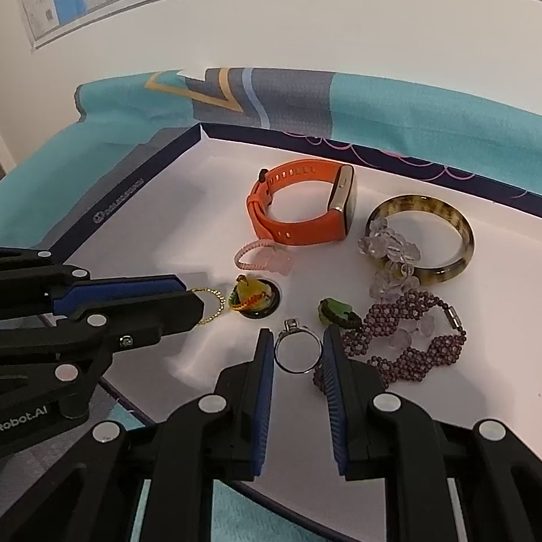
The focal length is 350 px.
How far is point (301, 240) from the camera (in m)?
0.18
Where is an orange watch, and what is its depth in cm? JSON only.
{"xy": [329, 228], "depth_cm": 18.1}
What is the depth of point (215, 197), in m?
0.23
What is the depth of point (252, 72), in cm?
29.5
